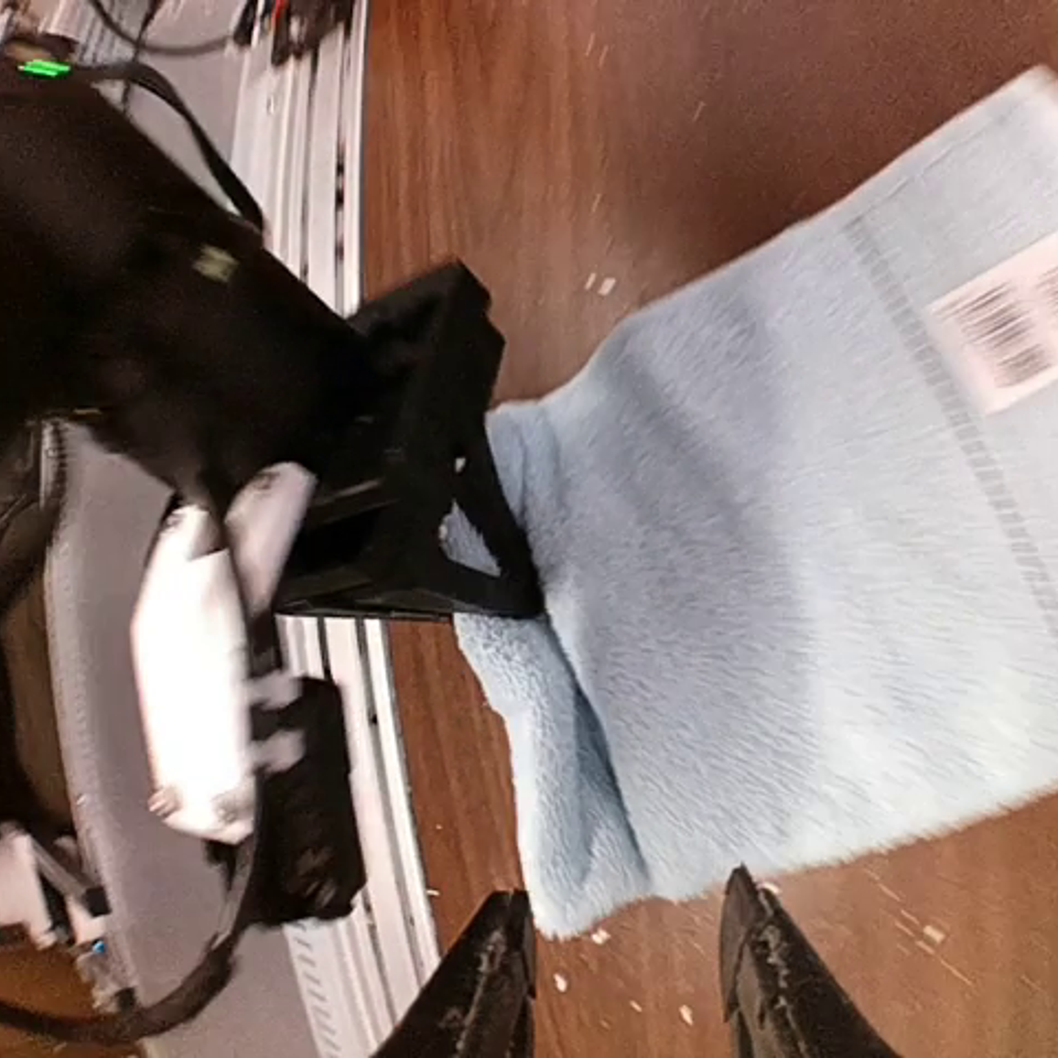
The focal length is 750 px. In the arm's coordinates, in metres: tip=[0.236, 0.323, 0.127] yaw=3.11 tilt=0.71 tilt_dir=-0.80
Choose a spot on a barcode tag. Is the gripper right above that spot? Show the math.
Barcode tag: at (1054, 307)
Going straight down, the gripper lands at: (854, 743)
Offset right in the image: about 0.059 m
Offset up in the image: about 0.113 m
Image right, in the arm's axes = (cos(yaw), sin(yaw)) = (cos(3.11), sin(3.11)) = (-1.000, 0.032)
Image up, in the arm's axes = (-sin(yaw), cos(yaw)) = (-0.032, -1.000)
Move = offset right * image right + offset up * image up = 0.059 * (-1.000, 0.032) + 0.113 * (-0.032, -1.000) = (-0.063, -0.111) m
Goal = tip + move = (0.236, 0.323) + (-0.063, -0.111) = (0.173, 0.212) m
Distance to move = sqrt((-0.063)^2 + (-0.111)^2) = 0.128 m
Lined up (within 0.02 m)? 0.128 >= 0.02, so no
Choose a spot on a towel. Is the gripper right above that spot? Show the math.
Towel: at (918, 519)
Going straight down, the gripper lands at: (854, 743)
Offset right in the image: about 0.017 m
Offset up in the image: about 0.061 m
Image right, in the arm's axes = (cos(yaw), sin(yaw)) = (cos(3.11), sin(3.11)) = (-1.000, 0.032)
Image up, in the arm's axes = (-sin(yaw), cos(yaw)) = (-0.032, -1.000)
Move = offset right * image right + offset up * image up = 0.017 * (-1.000, 0.032) + 0.061 * (-0.032, -1.000) = (-0.019, -0.060) m
Goal = tip + move = (0.236, 0.323) + (-0.019, -0.060) = (0.217, 0.263) m
Distance to move = sqrt((-0.019)^2 + (-0.060)^2) = 0.063 m
Lined up (within 0.02 m)? 0.063 >= 0.02, so no
